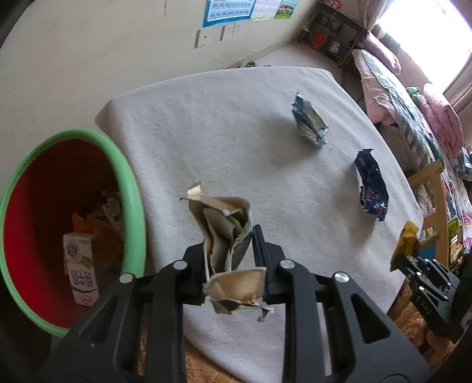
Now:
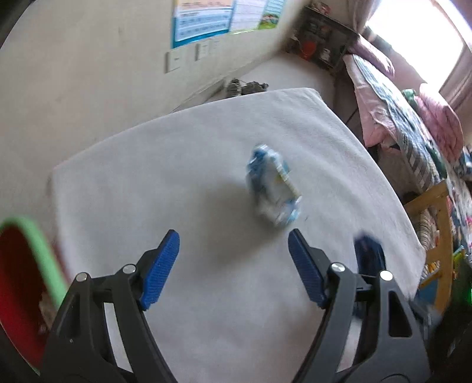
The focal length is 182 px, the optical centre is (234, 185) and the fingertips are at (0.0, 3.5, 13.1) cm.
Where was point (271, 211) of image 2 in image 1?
[310, 133]
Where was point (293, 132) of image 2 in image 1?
[315, 96]
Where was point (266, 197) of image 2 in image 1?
[306, 125]
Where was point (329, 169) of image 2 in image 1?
[343, 124]
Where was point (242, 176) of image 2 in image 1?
[285, 114]
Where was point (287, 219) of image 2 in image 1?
[320, 143]
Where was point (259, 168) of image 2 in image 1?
[300, 107]
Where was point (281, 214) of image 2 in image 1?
[317, 137]
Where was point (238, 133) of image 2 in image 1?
[278, 89]
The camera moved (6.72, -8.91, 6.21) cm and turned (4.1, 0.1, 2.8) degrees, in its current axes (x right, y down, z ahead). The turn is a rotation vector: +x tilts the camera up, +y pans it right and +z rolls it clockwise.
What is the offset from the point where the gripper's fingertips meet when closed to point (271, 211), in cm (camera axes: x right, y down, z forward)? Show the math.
Same point in image 1: (310, 133)
Lens distortion: too large to triangulate
Depth by eye ≈ 18.0 cm
Right of the camera = (x - centre x) · depth / focal length = (271 - 234) · 18.0 / 182 = 3.7 cm
Down from the camera = (y - centre y) · depth / focal length = (211 - 185) · 18.0 / 182 = 2.6 cm
Offset = (right, down, depth) - fingertips = (3.7, 2.6, 18.0) - (0.0, 3.5, 13.1) = (3.7, -0.9, 4.9) cm
Between the fingers? no
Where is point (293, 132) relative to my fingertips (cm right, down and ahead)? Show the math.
Same point in image 1: (315, 96)
Lens distortion: too large to triangulate
Depth by eye ≈ 28.0 cm
Right of the camera ≈ 9.8 cm
Down from the camera ≈ -8.9 cm
Offset = (right, down, depth) - fingertips = (9.8, -8.9, 28.0) - (0.0, 3.5, 13.1) = (9.8, -12.4, 14.9) cm
Between the fingers? no
